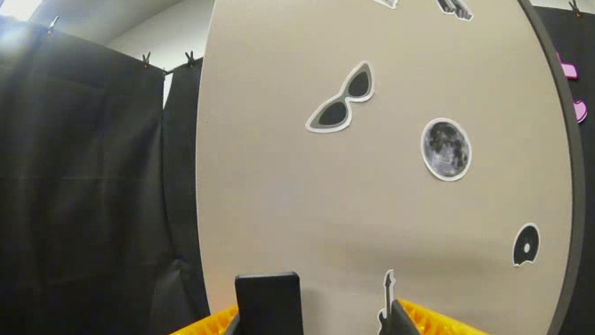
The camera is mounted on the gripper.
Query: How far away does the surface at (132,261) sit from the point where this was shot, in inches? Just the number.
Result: 34.5
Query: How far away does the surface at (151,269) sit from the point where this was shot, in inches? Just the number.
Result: 36.9
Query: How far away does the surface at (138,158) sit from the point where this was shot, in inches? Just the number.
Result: 40.5
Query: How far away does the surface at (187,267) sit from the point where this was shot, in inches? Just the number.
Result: 40.3
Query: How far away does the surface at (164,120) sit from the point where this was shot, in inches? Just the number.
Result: 47.3
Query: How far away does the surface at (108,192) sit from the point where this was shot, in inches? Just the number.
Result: 34.1
